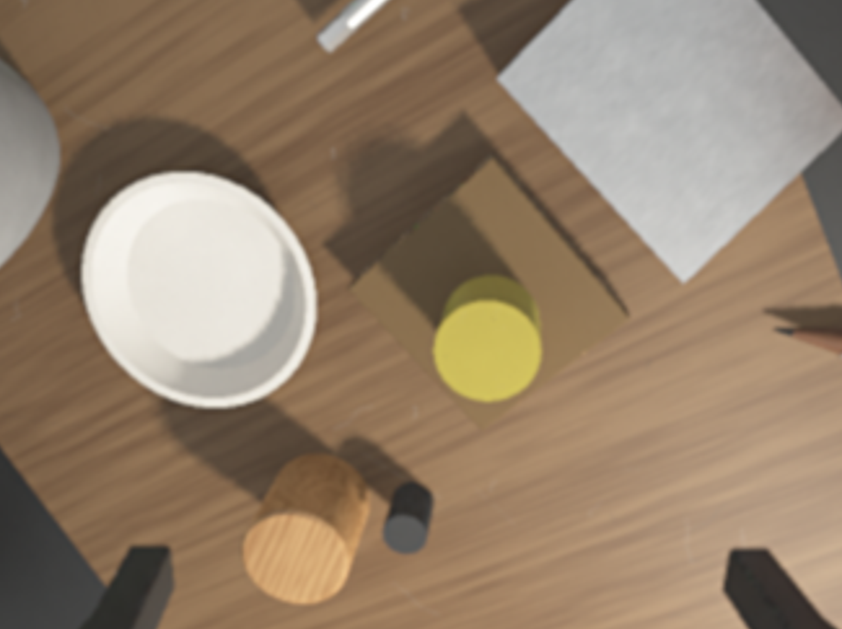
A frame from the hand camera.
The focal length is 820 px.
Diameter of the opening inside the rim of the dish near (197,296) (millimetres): 74
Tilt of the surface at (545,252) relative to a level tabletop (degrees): 0
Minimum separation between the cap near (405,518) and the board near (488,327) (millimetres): 36
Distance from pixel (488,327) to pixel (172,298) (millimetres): 117
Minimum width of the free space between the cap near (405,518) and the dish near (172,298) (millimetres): 59
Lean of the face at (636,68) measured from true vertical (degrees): 74
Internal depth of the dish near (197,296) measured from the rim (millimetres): 11
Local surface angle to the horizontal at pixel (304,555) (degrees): 0
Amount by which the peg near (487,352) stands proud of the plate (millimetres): 28
